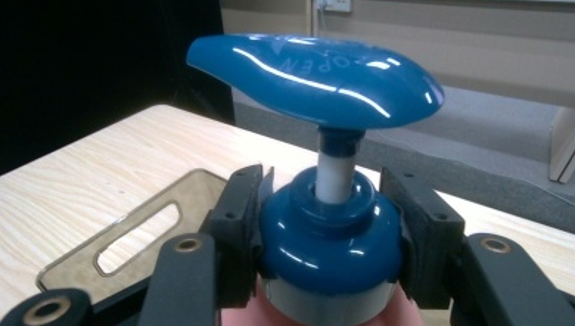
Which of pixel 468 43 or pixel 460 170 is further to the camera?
pixel 460 170

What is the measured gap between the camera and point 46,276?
0.735ft

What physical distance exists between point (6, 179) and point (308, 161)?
0.43m

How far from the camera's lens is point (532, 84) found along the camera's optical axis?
1213 millimetres

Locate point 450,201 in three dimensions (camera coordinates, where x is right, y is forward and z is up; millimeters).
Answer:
(189, 368, -45)

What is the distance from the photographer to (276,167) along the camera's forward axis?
0.44 m

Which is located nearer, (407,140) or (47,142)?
(47,142)

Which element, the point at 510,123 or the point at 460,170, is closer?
the point at 460,170

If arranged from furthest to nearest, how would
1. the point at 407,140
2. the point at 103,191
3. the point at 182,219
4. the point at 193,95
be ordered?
the point at 407,140
the point at 193,95
the point at 103,191
the point at 182,219

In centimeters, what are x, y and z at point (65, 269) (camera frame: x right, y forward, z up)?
(-16.4, 23.7, -7.9)

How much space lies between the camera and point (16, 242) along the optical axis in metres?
0.35

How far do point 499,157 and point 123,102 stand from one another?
1647 mm

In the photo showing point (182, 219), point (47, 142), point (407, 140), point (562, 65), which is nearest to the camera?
point (182, 219)

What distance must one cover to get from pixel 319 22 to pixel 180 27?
653mm

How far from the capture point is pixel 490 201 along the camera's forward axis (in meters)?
1.37

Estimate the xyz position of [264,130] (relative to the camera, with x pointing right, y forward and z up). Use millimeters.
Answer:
(-125, 1776, 178)

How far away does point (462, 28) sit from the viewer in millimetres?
1248

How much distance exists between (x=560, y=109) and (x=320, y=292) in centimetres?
203.0

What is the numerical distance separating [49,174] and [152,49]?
3.189 feet

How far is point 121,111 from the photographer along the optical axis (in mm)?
1226

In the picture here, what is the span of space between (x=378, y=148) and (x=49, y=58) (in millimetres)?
1432

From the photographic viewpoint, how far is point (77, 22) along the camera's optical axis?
98.5 centimetres

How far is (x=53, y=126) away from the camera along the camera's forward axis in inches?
39.31
